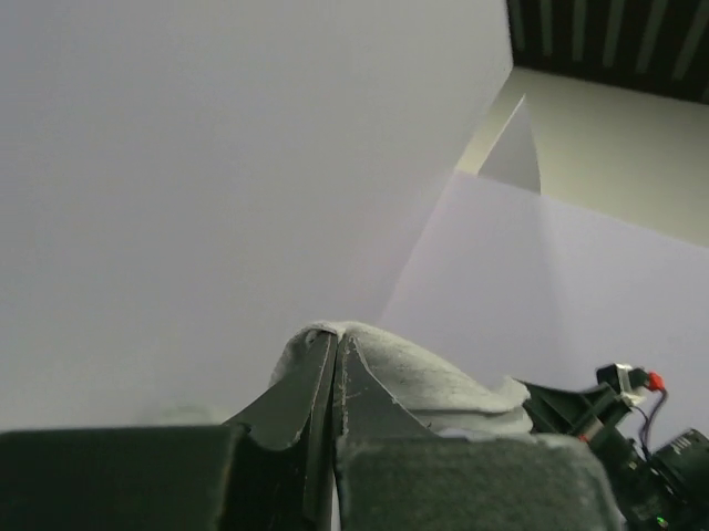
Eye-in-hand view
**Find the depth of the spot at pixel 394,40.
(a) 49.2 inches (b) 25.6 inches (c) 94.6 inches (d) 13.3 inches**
b

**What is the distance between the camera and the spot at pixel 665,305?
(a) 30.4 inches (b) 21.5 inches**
a

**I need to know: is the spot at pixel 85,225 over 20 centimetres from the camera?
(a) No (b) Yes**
b

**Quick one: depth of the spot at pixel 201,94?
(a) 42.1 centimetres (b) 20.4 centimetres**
a

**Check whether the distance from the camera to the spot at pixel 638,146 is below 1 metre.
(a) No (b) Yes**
a

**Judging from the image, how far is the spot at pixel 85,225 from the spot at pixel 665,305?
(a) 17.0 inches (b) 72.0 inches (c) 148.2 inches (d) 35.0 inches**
d

